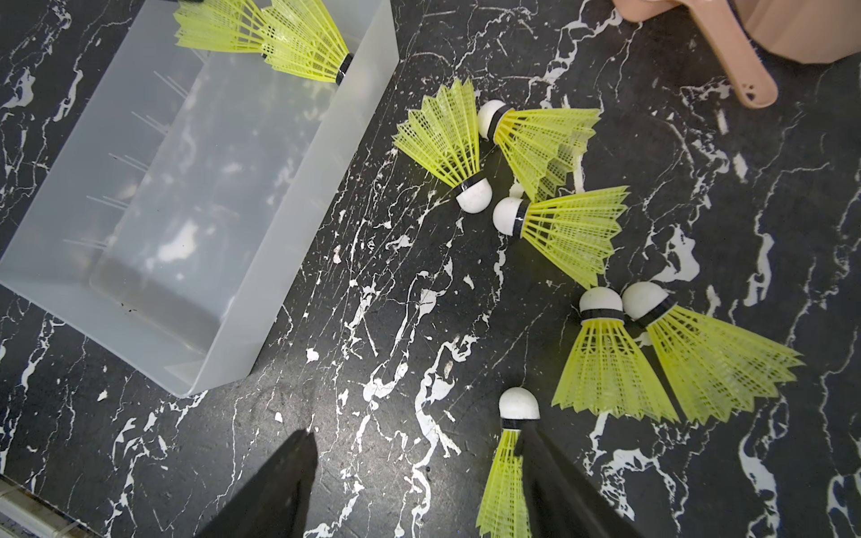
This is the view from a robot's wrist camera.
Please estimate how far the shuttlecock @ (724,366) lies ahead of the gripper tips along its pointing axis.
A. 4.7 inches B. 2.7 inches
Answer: B. 2.7 inches
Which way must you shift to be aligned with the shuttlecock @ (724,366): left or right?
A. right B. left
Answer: A. right
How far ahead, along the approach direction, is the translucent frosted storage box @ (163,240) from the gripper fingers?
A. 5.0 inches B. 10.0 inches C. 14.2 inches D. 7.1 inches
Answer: D. 7.1 inches
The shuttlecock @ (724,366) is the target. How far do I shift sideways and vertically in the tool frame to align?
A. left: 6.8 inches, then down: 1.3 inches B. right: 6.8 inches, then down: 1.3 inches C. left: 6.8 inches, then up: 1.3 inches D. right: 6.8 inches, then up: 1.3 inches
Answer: B. right: 6.8 inches, then down: 1.3 inches
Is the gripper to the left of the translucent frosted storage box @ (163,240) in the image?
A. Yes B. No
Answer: B. No
